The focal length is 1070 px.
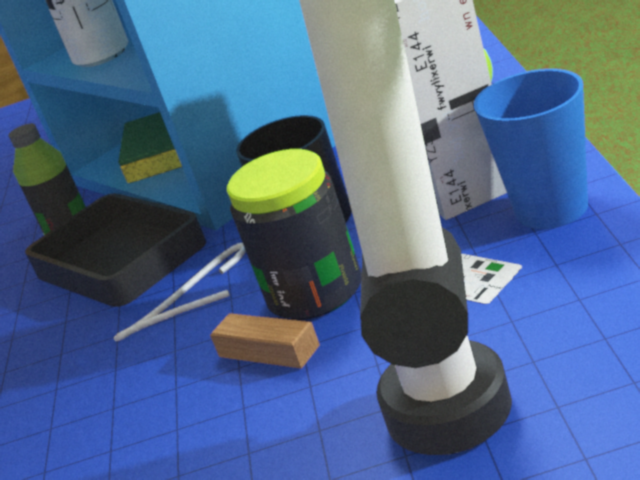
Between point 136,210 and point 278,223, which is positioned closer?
point 278,223

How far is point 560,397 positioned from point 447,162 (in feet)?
0.93

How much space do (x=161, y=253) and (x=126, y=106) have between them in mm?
347

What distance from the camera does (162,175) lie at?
1199 mm

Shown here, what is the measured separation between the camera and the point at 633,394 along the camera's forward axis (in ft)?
2.34

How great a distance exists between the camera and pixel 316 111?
1.14 metres

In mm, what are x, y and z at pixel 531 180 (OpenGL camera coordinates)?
(174, 49, -883)

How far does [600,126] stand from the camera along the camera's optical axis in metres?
2.38

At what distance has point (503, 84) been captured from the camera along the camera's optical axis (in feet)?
3.01

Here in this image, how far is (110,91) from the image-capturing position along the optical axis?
3.555 ft

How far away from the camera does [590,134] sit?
7.761 feet

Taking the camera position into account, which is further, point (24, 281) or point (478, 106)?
point (24, 281)

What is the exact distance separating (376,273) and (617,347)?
0.20 meters

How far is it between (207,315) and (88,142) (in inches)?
16.59

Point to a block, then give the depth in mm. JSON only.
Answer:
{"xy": [265, 340], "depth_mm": 845}

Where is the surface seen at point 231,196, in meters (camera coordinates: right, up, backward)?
(-0.071, 0.035, -0.861)

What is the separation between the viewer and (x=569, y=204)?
898mm
